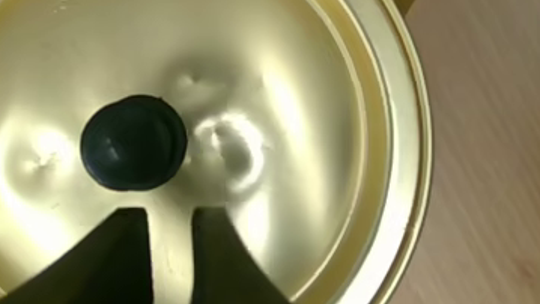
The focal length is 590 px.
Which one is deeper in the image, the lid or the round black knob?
lid

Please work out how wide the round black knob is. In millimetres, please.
27

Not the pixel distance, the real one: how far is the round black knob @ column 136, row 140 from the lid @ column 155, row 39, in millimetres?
38

